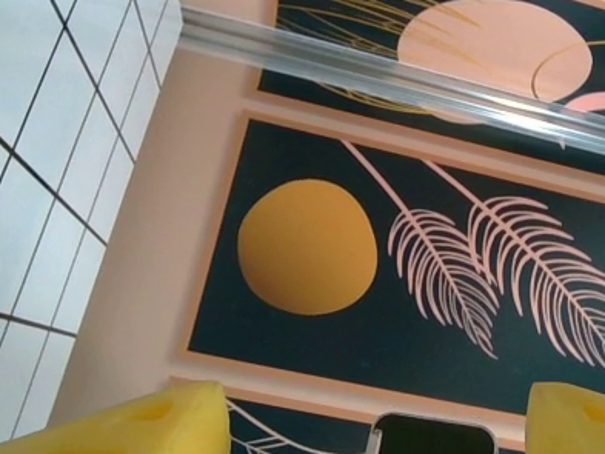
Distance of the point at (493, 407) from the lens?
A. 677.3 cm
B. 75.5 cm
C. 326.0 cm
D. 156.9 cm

B

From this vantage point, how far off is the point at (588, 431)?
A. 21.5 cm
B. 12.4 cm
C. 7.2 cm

C

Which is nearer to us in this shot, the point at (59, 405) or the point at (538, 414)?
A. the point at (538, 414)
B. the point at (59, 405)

A

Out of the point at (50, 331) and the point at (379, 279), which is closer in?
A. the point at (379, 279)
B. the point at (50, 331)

B

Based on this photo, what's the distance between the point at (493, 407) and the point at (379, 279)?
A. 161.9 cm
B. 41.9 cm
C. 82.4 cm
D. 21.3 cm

D

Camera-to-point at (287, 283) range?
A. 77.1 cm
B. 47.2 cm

A

